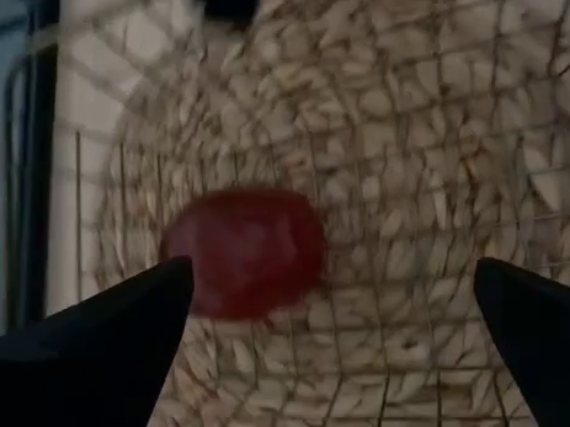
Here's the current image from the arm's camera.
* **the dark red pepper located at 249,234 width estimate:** 9.2 cm
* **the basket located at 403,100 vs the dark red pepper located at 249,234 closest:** the dark red pepper
